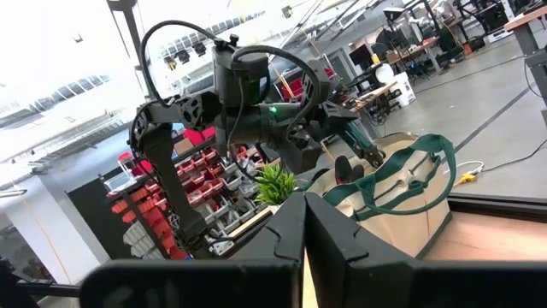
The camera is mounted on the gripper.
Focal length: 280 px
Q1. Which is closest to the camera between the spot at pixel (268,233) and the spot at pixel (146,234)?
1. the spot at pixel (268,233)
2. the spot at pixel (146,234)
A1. 1.

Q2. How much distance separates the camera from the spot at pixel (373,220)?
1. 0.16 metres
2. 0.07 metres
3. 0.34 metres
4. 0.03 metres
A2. 3.

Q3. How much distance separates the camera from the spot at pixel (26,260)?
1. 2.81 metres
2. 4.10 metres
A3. 2.

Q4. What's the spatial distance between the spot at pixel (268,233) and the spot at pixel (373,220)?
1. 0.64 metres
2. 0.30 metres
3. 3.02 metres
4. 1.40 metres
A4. 2.

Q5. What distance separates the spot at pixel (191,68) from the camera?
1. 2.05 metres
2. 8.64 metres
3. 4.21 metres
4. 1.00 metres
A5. 3.

